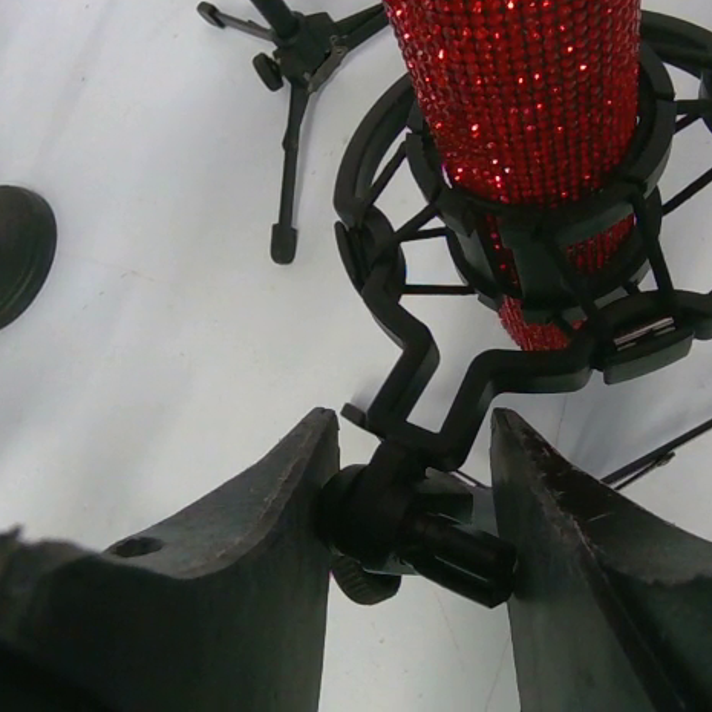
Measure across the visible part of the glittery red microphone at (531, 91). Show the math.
Actual size ≈ 3.8 cm
Edge pixels: (415, 91), (636, 91)
Size in the image = 636 − 415 = 221 px
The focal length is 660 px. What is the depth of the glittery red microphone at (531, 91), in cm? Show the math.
Depth = focal length × actual size / size in the image = 660 × 3.8 / 221 = 11.3 cm
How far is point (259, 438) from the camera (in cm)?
35.3
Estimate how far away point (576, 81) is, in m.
0.105
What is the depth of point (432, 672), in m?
0.290
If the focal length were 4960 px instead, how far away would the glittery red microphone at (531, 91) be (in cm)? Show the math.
Depth = focal length × actual size / size in the image = 4960 × 3.8 / 221 = 85.3 cm
